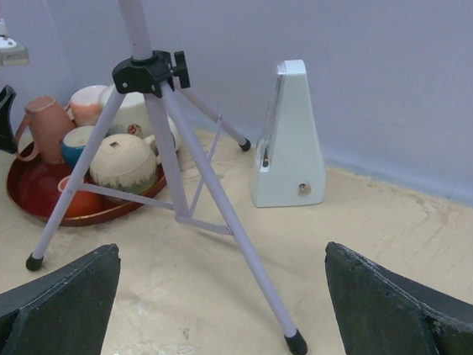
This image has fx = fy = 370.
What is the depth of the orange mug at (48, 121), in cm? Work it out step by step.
Physical size ≈ 10.7 cm
Edge pixels: (36, 156), (56, 101)
Apparent size = √((56 − 36)² + (156 − 101)²) = 59 px
Depth = focal length × physical size ÷ apparent size = 370 × 10.7 ÷ 59 = 67.1 cm
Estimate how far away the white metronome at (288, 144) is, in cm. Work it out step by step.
Physical size ≈ 20.2 cm
Edge pixels: (288, 60), (288, 205)
Apparent size = 205 − 60 = 145 px
Depth = focal length × physical size ÷ apparent size = 370 × 20.2 ÷ 145 = 51.5 cm
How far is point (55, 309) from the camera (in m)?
0.091
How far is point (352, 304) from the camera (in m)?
0.118
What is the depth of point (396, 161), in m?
0.573
